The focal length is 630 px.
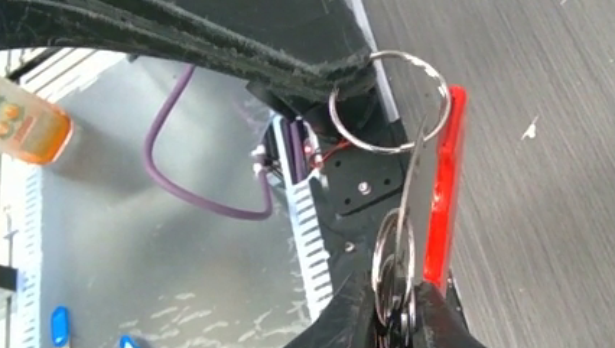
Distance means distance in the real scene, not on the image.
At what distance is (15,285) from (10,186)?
0.15m

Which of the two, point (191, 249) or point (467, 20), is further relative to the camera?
point (191, 249)

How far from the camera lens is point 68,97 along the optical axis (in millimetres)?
869

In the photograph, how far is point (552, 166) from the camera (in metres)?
0.46

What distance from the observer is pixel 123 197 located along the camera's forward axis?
28.75 inches

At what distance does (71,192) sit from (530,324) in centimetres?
57.0

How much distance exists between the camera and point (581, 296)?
0.41m

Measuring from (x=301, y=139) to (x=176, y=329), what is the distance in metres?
0.22

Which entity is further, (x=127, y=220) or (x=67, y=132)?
(x=67, y=132)

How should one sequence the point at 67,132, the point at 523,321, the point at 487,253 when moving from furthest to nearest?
the point at 67,132 > the point at 487,253 > the point at 523,321

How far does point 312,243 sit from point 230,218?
0.11m

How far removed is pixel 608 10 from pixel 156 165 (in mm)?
486

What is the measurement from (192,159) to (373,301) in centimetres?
57.8

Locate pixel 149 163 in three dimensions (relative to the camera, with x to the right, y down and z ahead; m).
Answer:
(-0.166, -0.009, 0.709)

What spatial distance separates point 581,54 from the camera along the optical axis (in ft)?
1.58

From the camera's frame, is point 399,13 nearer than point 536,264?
No

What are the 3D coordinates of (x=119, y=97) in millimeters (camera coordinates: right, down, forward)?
(-223, -91, 808)

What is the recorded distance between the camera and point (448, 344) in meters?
0.10

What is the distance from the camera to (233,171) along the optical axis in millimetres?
652

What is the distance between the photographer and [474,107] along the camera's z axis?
52.1cm

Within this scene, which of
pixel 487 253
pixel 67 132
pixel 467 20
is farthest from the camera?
pixel 67 132

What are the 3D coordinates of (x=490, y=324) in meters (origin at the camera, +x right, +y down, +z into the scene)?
(0.135, 0.111, 0.442)

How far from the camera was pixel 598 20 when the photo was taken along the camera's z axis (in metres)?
0.48
